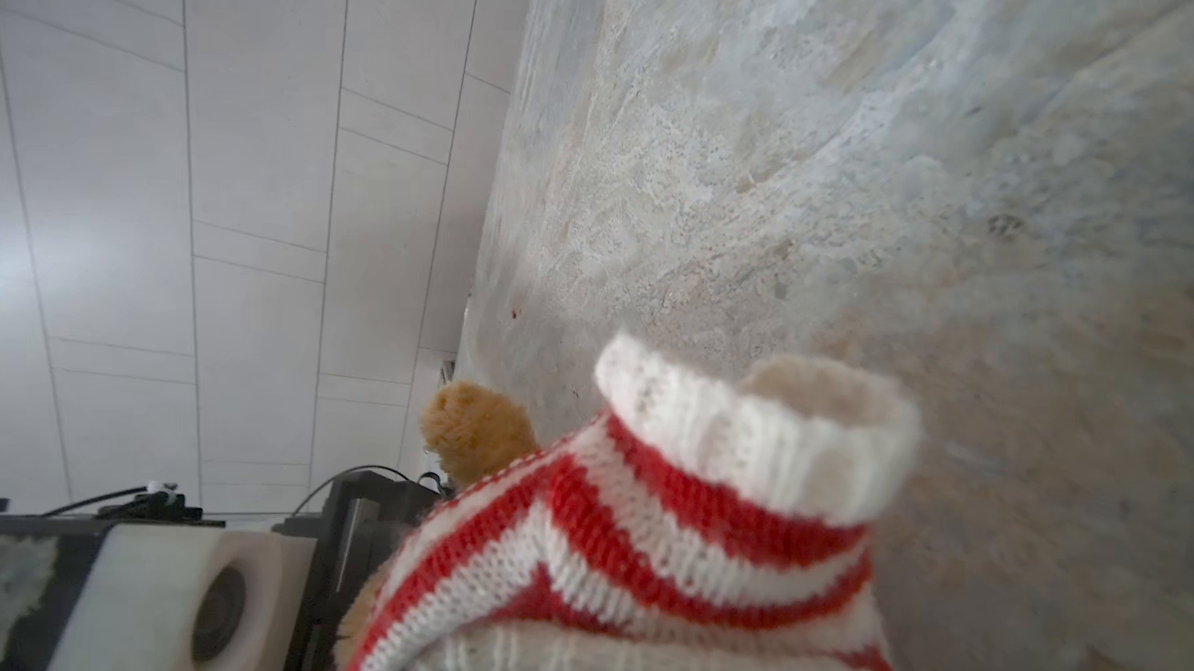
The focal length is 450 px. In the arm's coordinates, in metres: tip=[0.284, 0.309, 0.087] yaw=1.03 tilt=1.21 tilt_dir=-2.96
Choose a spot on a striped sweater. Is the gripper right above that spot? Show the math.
Striped sweater: pixel (541, 612)
Going straight down, the gripper lands at: (814, 626)
Gap right in the image ~ 0.028 m, after correcting for the viewing angle (in raw pixels, the point is left of the landing spot)
Gap up in the image ~ 0.011 m
Image right, in the arm's axes = (cos(yaw), sin(yaw)) = (cos(1.03), sin(1.03)) = (0.515, 0.857)
Image up, in the arm's axes = (-sin(yaw), cos(yaw)) = (-0.857, 0.515)
Move = gap right * image right + gap up * image up = 0.028 * (0.515, 0.857) + 0.011 * (-0.857, 0.515) = (0.005, 0.030) m
New position = tip + move = (0.284, 0.309) + (0.005, 0.030) = (0.289, 0.339) m
Length of the move = sqrt(0.005**2 + 0.030**2) = 0.030 m
Lined up (within 0.02 m)? 0.030 >= 0.02, so no
